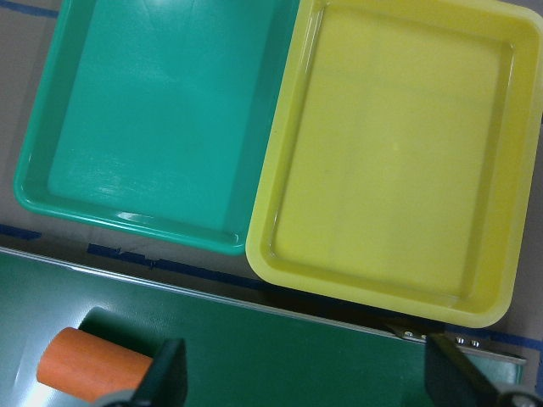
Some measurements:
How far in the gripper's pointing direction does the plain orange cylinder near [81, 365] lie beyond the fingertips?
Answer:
Still 140mm.
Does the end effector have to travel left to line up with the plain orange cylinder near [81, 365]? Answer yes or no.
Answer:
yes
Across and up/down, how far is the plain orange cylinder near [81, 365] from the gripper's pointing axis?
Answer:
You'd move 163mm to the left and 85mm down.
